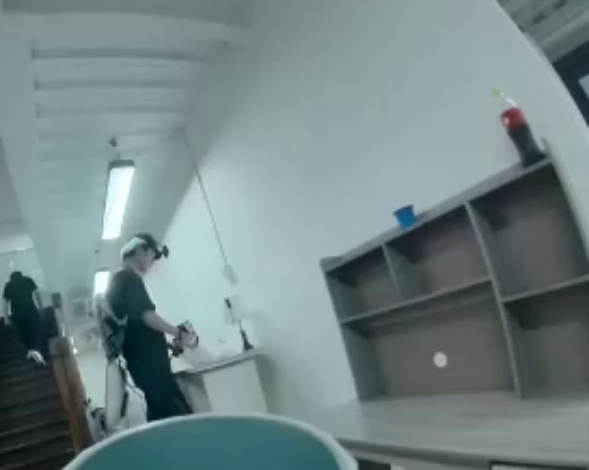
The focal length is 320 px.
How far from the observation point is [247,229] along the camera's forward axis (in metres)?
2.076

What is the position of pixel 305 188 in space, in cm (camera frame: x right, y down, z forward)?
(5.3, -22.2, 164.8)

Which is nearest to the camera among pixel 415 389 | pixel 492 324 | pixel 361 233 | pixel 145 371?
pixel 492 324

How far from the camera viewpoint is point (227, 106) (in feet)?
7.009

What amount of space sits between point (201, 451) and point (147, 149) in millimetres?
3006

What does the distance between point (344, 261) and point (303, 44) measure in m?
1.045

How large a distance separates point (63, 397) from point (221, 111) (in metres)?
2.446

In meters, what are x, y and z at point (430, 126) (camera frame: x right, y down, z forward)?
(0.456, -0.375, 1.147)

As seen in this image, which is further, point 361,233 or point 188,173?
point 188,173

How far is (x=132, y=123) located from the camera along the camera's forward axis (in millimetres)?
2394

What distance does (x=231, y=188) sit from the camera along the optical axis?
2.183 meters

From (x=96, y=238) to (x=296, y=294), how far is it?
290.7cm

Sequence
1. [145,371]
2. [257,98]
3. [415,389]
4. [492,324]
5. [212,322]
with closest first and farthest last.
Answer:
[492,324] → [415,389] → [145,371] → [257,98] → [212,322]

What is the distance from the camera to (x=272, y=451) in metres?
0.077

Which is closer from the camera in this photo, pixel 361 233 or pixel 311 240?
pixel 361 233

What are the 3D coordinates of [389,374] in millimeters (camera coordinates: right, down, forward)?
(410, 541, 1269)

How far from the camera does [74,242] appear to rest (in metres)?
3.323

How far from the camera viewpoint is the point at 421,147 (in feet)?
3.858

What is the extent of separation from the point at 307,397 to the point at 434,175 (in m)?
1.271

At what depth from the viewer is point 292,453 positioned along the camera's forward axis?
75 mm

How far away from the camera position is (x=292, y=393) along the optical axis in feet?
5.859

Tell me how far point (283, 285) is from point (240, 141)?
0.924 m

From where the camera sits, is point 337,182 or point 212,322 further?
point 212,322
